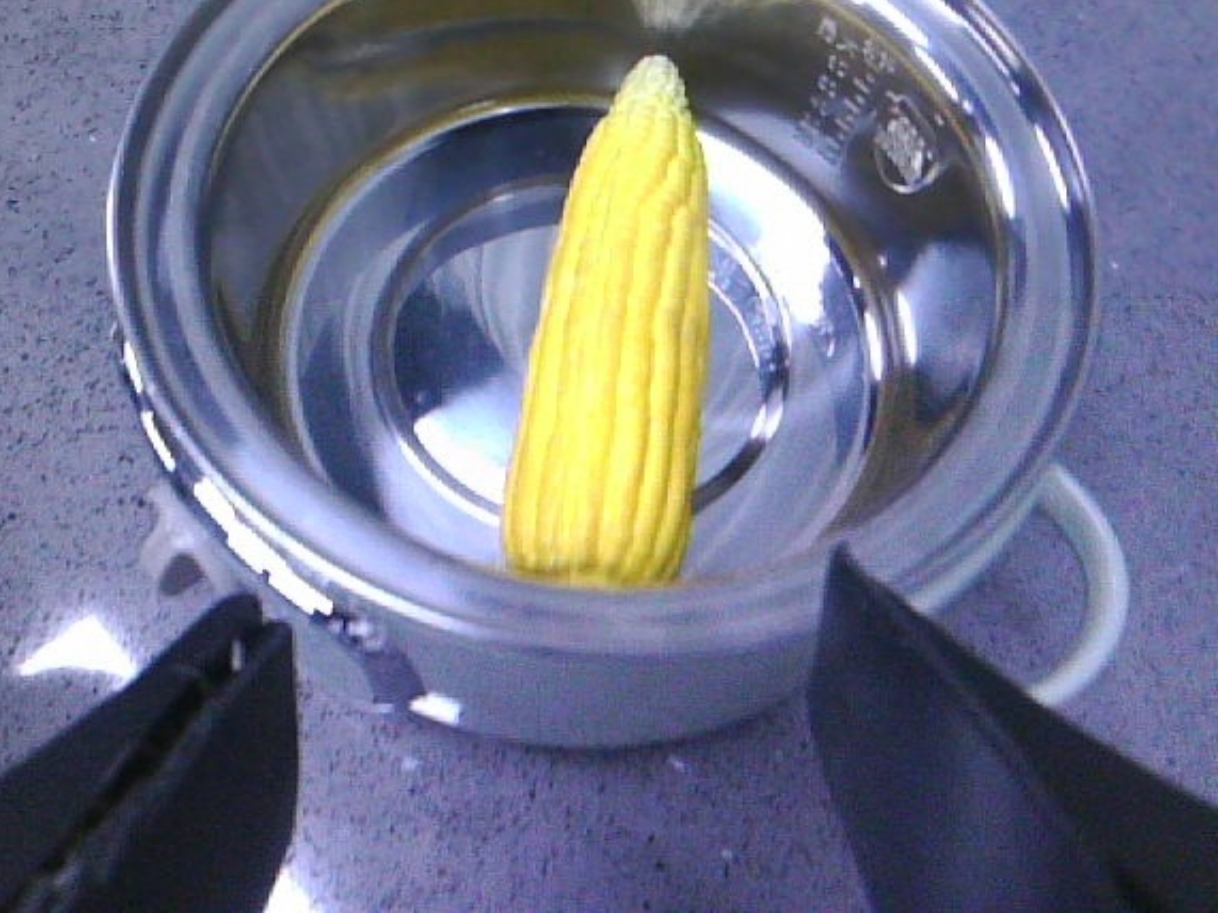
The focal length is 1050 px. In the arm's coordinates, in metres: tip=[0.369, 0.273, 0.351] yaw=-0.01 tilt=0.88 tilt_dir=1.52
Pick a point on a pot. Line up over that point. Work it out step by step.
Pot: pixel (357, 133)
Where the gripper would land: (514, 866)
Error right in the picture: about -0.050 m
Error up in the picture: about 0.198 m
Picture right, in the arm's axes = (cos(yaw), sin(yaw)) = (cos(-0.01), sin(-0.01)) = (1.000, -0.010)
Picture up, in the arm's axes = (-sin(yaw), cos(yaw)) = (0.010, 1.000)
Move = error right * picture right + error up * picture up = -0.050 * (1.000, -0.010) + 0.198 * (0.010, 1.000) = (-0.048, 0.199) m
Target = tip + move = (0.369, 0.273) + (-0.048, 0.199) = (0.321, 0.472) m
Distance to move = sqrt((-0.048)^2 + 0.199^2) = 0.205 m
Lined up before the move (within 0.02 m)? 0.205 >= 0.02, so no
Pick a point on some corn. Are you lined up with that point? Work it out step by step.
Corn: pixel (609, 434)
Where the gripper would land: (514, 866)
Error right in the picture: about 0.021 m
Error up in the picture: about 0.088 m
Picture right, in the arm's axes = (cos(yaw), sin(yaw)) = (cos(-0.01), sin(-0.01)) = (1.000, -0.010)
Picture up, in the arm's axes = (-sin(yaw), cos(yaw)) = (0.010, 1.000)
Move = error right * picture right + error up * picture up = 0.021 * (1.000, -0.010) + 0.088 * (0.010, 1.000) = (0.022, 0.088) m
Target = tip + move = (0.369, 0.273) + (0.022, 0.088) = (0.391, 0.361) m
Distance to move = sqrt(0.022^2 + 0.088^2) = 0.091 m
Lined up (within 0.02 m)? 0.091 >= 0.02, so no
